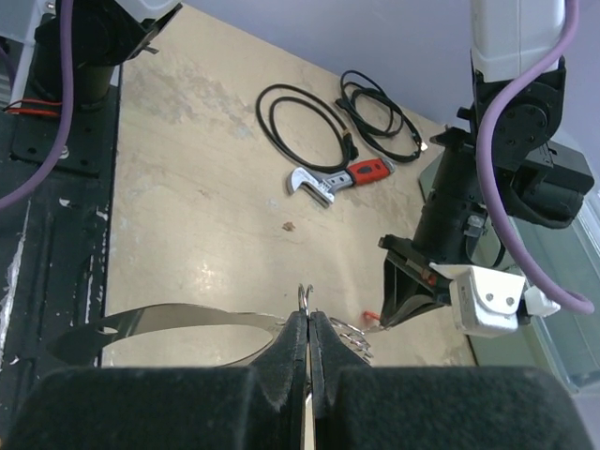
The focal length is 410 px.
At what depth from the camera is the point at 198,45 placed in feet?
1.936

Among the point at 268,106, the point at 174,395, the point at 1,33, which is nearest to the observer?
the point at 174,395

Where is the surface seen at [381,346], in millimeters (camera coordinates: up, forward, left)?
(-147, 488, -98)

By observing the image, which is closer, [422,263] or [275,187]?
[422,263]

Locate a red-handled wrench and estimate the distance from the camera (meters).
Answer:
[335, 181], 0.585 meters

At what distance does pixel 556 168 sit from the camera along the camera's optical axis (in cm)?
32.6

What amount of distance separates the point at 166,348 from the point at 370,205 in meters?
0.379

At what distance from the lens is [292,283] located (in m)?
0.462

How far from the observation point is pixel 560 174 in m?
0.329

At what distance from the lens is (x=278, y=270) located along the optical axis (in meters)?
0.461

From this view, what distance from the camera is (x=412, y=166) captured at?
0.766 metres

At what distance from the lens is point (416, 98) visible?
896 millimetres

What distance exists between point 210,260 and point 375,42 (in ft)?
1.823

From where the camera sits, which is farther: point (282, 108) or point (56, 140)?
point (282, 108)

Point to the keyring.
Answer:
(370,317)

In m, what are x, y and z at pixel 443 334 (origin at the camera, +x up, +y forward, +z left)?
(-0.155, 0.568, -0.204)

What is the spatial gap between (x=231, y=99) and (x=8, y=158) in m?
0.290

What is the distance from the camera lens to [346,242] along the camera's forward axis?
1.805 feet

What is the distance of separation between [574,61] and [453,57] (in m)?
0.225
